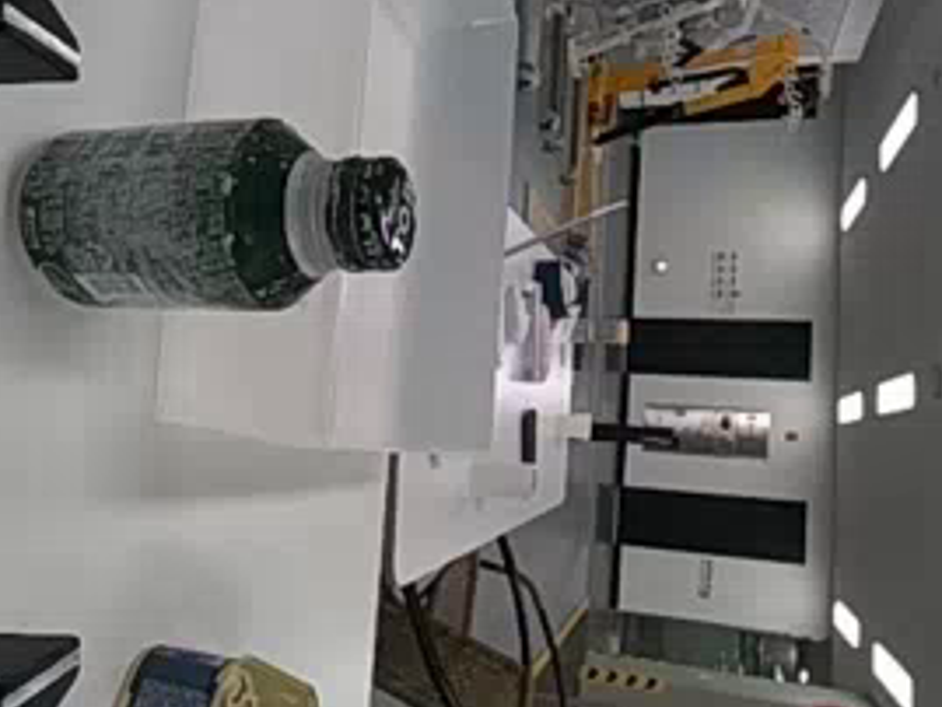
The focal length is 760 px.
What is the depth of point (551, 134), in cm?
481.2
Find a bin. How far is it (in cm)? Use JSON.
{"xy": [271, 365], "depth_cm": 31.8}
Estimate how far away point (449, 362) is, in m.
0.59
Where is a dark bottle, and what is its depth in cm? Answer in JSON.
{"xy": [152, 215], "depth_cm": 24.2}
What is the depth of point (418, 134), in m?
0.61
